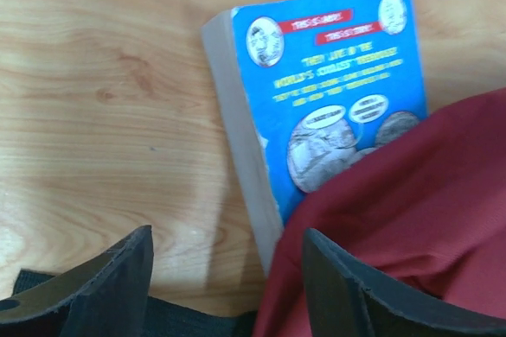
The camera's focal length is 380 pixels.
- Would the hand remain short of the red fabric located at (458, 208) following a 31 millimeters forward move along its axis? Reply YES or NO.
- NO
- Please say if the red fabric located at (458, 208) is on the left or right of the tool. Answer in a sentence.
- Relative to the end effector, the red fabric located at (458, 208) falls on the right.
